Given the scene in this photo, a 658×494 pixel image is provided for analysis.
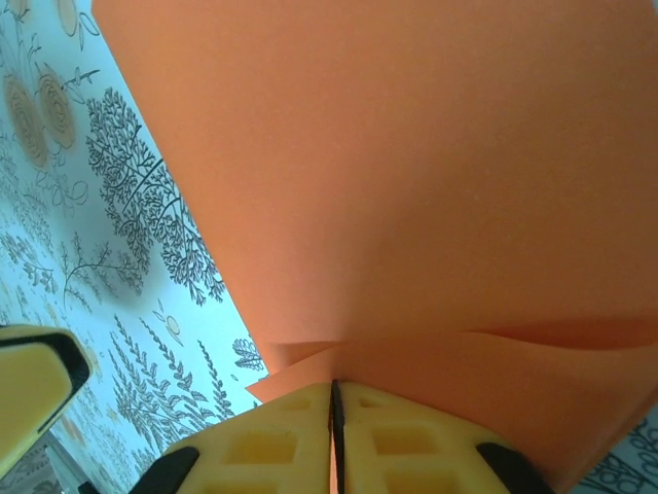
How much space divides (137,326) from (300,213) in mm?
121

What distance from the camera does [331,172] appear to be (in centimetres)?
7.2

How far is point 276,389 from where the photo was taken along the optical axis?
0.355ft

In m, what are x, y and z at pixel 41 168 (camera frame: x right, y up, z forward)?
(-0.132, 0.035, 0.180)

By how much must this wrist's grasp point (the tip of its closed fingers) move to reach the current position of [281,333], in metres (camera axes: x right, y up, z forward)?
(-0.014, 0.014, 0.006)

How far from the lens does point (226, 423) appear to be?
0.230 ft

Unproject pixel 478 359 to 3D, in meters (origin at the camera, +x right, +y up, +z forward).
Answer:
(0.024, -0.018, 0.065)

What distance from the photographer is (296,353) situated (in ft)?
0.321

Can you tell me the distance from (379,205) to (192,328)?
0.091 m

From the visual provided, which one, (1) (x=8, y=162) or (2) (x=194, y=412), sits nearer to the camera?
(2) (x=194, y=412)

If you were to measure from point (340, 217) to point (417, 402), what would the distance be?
38 millimetres

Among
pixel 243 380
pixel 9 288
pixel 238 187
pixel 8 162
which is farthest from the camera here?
pixel 9 288

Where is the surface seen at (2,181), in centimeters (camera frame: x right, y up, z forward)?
(-19.4, 3.8, 23.4)

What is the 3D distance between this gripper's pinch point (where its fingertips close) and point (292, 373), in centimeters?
1.4

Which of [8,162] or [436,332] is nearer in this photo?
[436,332]

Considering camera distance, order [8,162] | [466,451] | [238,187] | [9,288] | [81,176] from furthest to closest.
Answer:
[9,288], [8,162], [81,176], [238,187], [466,451]

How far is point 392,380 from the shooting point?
0.261 ft

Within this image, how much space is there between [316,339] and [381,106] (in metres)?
0.053

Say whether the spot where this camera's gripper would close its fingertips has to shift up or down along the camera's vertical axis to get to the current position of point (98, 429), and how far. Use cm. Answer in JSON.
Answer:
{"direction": "down", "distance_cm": 10.0}

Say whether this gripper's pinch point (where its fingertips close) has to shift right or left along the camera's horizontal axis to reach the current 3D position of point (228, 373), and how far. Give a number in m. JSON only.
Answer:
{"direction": "left", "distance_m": 0.034}

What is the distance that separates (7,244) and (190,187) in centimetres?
26.4

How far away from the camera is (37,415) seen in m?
0.094

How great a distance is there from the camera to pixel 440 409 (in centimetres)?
7.4

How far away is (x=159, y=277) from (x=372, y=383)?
0.286 feet

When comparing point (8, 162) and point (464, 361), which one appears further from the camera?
point (8, 162)

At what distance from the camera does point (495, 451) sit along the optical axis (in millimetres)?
60

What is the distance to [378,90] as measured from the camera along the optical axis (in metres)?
0.061
